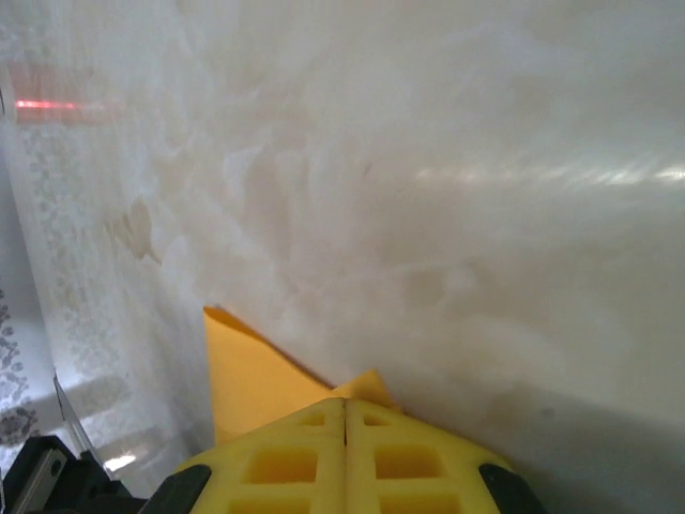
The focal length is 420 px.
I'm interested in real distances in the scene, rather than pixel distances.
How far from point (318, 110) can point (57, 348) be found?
2.039 ft

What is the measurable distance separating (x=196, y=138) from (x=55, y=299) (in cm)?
44.4

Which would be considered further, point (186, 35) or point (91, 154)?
point (91, 154)

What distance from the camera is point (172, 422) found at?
0.210m

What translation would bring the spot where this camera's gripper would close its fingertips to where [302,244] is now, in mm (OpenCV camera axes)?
(-10, -39, 4)

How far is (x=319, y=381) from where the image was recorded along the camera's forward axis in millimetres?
104

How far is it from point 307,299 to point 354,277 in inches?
0.73

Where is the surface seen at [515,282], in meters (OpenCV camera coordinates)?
(0.025, 0.003, 0.061)

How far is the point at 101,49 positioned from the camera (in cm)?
17.3

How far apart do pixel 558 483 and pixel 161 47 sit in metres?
0.151

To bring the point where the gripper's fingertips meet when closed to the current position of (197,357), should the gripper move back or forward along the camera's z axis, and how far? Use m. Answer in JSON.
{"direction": "forward", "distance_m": 0.070}

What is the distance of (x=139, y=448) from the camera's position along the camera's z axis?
28.5cm

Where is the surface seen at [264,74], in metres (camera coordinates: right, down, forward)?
(-0.017, -0.042, 0.094)

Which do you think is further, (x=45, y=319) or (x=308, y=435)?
(x=45, y=319)

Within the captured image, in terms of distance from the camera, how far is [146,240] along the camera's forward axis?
180mm

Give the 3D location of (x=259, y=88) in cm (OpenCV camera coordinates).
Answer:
(-1.9, -4.0, 9.7)

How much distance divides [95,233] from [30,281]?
0.497 metres

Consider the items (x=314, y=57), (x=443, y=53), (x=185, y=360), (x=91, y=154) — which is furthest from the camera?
(x=91, y=154)

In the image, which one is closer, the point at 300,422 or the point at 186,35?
the point at 300,422

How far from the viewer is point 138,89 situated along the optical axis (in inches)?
5.97

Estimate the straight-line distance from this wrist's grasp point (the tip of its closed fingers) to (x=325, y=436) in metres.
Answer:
0.021

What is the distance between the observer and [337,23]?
2.96 inches

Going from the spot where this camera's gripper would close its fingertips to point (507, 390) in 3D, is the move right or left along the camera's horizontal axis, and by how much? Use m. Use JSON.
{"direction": "right", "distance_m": 0.025}

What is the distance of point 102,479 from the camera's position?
192mm

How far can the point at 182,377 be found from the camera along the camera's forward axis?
0.184 meters

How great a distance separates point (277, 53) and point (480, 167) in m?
0.054

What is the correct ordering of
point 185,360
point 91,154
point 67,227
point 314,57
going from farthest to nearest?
point 67,227, point 91,154, point 185,360, point 314,57
